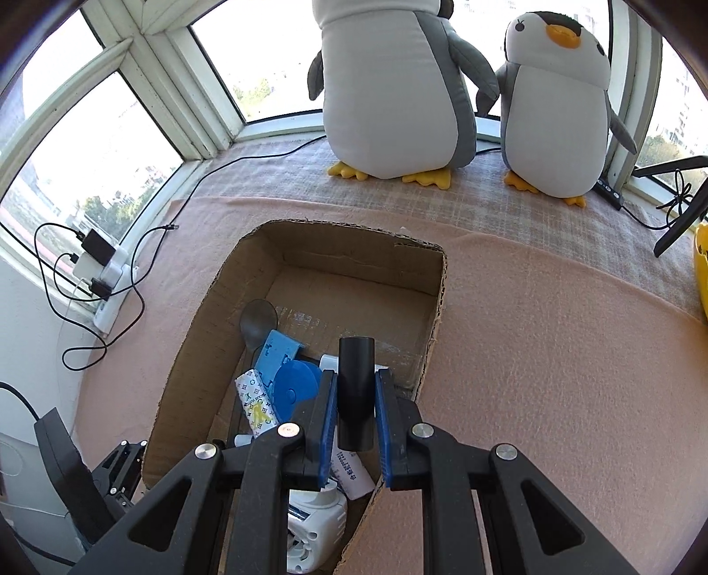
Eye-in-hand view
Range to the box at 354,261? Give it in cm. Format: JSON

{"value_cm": 22.2}

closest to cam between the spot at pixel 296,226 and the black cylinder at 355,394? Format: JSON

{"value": "black cylinder at 355,394"}

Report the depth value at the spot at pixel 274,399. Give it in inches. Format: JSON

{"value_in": 7.3}

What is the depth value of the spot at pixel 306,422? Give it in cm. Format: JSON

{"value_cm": 8.3}

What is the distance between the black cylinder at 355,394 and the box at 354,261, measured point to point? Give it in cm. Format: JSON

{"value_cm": 13.3}

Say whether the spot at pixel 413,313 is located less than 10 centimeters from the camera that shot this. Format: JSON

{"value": false}

